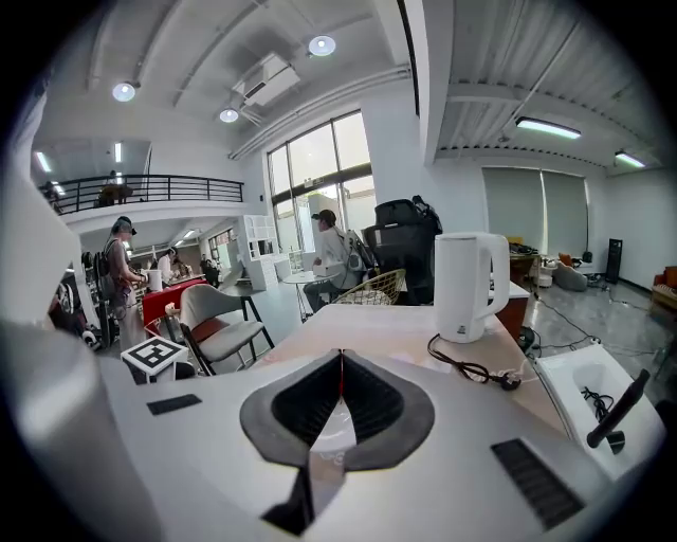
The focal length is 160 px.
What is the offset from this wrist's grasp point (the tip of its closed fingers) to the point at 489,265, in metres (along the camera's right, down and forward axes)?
(0.309, -0.067, 0.151)

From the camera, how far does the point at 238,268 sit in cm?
508.0

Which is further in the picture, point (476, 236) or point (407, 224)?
point (407, 224)

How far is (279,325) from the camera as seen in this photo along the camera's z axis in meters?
1.938

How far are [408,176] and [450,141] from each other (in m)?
1.148

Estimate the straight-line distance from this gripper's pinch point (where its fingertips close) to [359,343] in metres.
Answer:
0.334

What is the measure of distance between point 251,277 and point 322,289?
304.0 cm

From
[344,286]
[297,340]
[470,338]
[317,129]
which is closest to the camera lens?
[470,338]

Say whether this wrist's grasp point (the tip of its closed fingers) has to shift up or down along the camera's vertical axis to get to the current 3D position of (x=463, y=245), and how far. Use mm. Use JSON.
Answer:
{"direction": "up", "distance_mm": 111}

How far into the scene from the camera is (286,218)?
5043mm

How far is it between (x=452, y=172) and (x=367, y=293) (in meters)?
3.541

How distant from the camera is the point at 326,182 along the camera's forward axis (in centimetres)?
421.1

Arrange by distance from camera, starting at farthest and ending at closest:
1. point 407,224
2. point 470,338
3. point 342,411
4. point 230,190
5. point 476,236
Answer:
point 230,190 > point 407,224 > point 470,338 > point 476,236 > point 342,411

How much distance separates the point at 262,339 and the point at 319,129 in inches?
222.07

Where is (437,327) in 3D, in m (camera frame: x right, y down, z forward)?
(0.256, 0.149, 0.377)

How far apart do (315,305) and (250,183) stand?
18.185 ft

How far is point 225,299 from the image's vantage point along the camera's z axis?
104.5 cm

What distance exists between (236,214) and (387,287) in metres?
5.616

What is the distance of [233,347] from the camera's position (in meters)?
0.778

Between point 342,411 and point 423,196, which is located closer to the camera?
point 342,411

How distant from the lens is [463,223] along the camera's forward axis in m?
2.860

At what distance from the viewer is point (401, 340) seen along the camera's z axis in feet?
1.269

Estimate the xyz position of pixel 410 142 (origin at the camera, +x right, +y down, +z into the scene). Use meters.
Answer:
(1.573, -2.956, 2.863)

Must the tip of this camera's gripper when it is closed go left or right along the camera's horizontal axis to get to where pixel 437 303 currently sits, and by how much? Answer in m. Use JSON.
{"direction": "right", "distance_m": 0.257}

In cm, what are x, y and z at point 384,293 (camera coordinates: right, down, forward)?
(31.2, 15.7, 113.1)

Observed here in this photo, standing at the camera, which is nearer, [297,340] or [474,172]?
[297,340]

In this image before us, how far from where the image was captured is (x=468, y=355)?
278 millimetres
